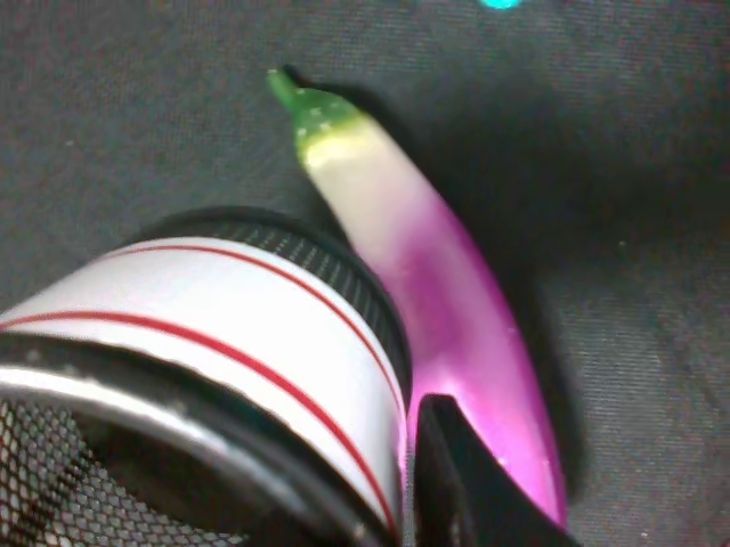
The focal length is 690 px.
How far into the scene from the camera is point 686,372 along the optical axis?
0.884ft

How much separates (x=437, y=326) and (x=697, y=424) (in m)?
0.119

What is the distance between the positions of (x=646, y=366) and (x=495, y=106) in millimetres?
116

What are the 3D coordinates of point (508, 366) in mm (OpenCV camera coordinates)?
(50, 33, 238)

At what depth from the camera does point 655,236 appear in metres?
0.264

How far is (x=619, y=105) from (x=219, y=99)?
14.8 centimetres

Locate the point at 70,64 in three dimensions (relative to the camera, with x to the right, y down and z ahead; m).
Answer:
(-0.109, -0.077, 0.261)

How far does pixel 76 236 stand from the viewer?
270mm

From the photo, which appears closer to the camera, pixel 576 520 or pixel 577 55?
pixel 577 55

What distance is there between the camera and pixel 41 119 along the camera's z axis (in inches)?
10.41

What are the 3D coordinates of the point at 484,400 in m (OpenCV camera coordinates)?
(0.041, 0.044, 0.237)

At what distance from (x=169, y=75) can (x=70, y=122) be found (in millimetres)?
42

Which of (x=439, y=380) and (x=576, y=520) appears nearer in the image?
(x=439, y=380)

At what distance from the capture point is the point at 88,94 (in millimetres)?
263

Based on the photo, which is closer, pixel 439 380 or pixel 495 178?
pixel 439 380

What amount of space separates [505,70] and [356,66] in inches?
2.16

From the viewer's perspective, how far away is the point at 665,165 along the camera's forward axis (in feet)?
0.848

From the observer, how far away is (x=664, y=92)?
0.253m

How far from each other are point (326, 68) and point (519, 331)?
120 mm

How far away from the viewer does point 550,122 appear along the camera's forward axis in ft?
0.847

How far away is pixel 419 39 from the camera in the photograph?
256 mm
